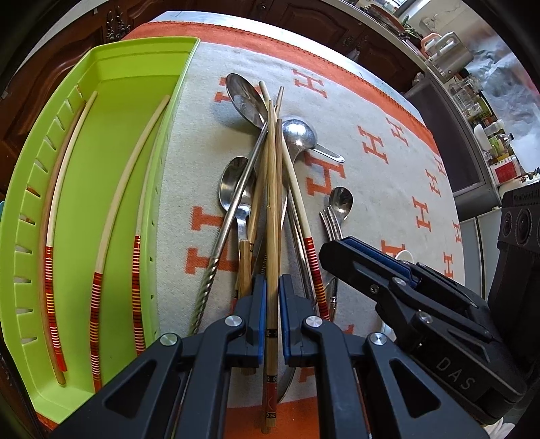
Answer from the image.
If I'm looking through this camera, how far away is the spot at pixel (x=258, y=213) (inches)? 5.5 in
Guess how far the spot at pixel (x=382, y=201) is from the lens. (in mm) 205 mm
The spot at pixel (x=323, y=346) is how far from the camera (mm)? 64 mm
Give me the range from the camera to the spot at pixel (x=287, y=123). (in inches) 6.9 in
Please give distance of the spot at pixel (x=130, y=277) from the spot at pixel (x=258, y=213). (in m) 0.096 m
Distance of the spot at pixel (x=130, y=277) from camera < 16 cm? yes
